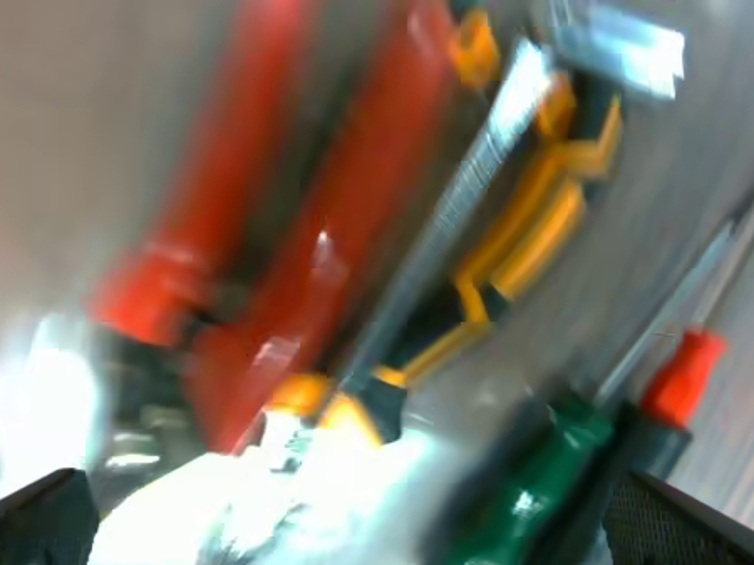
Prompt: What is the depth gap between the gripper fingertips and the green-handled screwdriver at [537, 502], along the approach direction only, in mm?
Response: roughly 33 mm

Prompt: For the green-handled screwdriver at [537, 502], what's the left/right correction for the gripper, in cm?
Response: 5 cm right

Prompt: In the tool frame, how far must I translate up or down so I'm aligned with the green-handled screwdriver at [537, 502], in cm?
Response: 4 cm down

